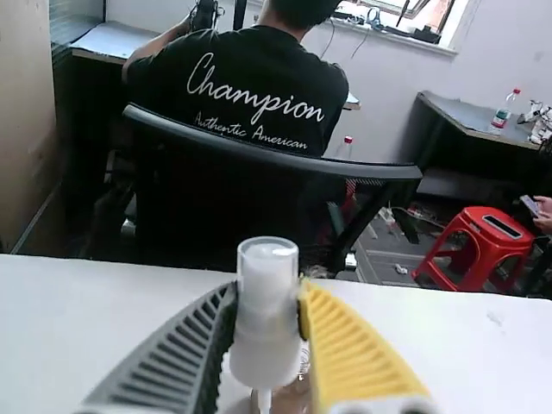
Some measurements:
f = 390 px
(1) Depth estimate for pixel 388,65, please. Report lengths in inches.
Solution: 83.2 inches
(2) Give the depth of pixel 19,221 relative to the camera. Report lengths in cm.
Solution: 109.7 centimetres
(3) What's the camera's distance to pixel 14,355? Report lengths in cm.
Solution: 41.3 centimetres
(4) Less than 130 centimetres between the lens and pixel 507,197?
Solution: No
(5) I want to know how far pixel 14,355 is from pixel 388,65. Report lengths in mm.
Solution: 2132 millimetres
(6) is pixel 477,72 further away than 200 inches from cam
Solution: No
